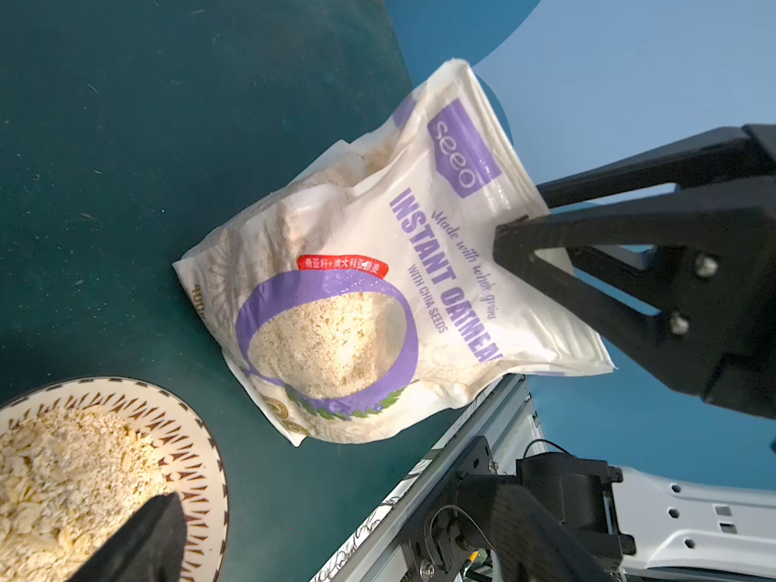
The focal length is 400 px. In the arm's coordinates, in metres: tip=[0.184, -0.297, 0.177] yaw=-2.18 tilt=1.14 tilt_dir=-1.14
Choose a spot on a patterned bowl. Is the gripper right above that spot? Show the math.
Patterned bowl: at (157, 413)
Going straight down, the gripper lands at: (123, 479)
Error right in the image ≈ 0.007 m
Error up in the image ≈ 0.025 m
Image right, in the arm's axes = (cos(yaw), sin(yaw)) = (cos(-2.18), sin(-2.18)) = (-0.572, -0.820)
Image up, in the arm's axes = (-sin(yaw), cos(yaw)) = (0.820, -0.572)
Move = error right * image right + error up * image up = 0.007 * (-0.572, -0.820) + 0.025 * (0.820, -0.572) = (0.016, -0.020) m
Goal = tip + move = (0.184, -0.297) + (0.016, -0.020) = (0.200, -0.317) m
Distance to move = sqrt(0.016^2 + (-0.020)^2) = 0.026 m
Lined up (within 0.02 m)? 0.026 >= 0.02, so no
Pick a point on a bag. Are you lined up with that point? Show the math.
Bag: at (366, 315)
Going straight down, the gripper lands at: (123, 479)
Error right in the image ≈ 0.058 m
Error up in the image ≈ 0.061 m
Image right, in the arm's axes = (cos(yaw), sin(yaw)) = (cos(-2.18), sin(-2.18)) = (-0.572, -0.820)
Image up, in the arm's axes = (-sin(yaw), cos(yaw)) = (0.820, -0.572)
Move = error right * image right + error up * image up = 0.058 * (-0.572, -0.820) + 0.061 * (0.820, -0.572) = (0.017, -0.082) m
Goal = tip + move = (0.184, -0.297) + (0.017, -0.082) = (0.201, -0.379) m
Distance to move = sqrt(0.017^2 + (-0.082)^2) = 0.084 m
Lined up (within 0.02 m)? 0.084 >= 0.02, so no
